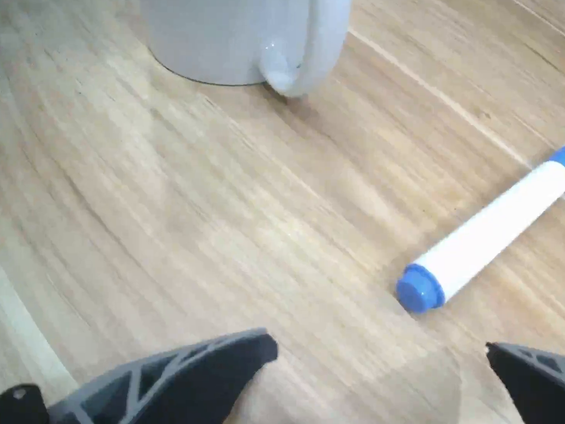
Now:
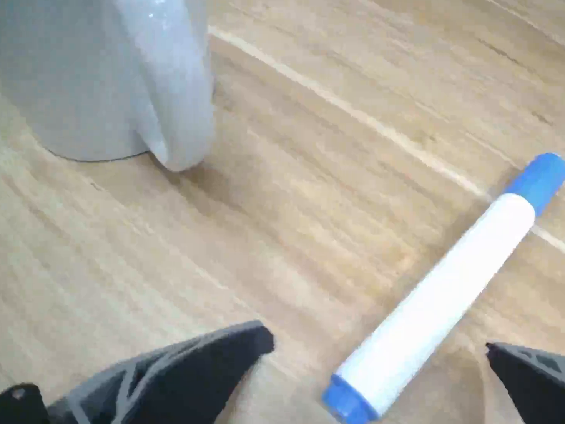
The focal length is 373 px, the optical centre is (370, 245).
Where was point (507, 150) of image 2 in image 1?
[545, 133]
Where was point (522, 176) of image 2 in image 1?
[559, 153]
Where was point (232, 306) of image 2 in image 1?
[322, 209]
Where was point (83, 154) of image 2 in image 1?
[202, 75]
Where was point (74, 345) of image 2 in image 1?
[185, 218]
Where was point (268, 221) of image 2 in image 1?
[353, 153]
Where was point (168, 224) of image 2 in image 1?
[272, 141]
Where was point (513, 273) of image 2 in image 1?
[547, 226]
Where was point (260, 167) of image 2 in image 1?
[348, 112]
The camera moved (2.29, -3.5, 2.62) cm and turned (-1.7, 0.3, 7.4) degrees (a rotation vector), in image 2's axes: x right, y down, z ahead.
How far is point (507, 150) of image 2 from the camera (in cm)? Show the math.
Match in image 1: (545, 133)
Lens distortion: small
Without the rotation = (545, 133) rotated by (1.7, -0.3, -7.4) degrees = (528, 99)
Disparity in y = 99 - 150 = -51 px
Pixels from centre = 99 - 245 = -146 px
Depth = (focal length * move down - pixels from centre * move ahead) / disparity = (373 * (-3.5) - (-146) * 2.62) / (-51) = (-1305.5 - (-382.52)) / (-51) = -922.98 / (-51) = 18.1 cm
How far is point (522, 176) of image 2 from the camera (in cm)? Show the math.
Match in image 1: (559, 153)
Lens distortion: too large to triangulate
Depth by eye ≈ 14.9 cm
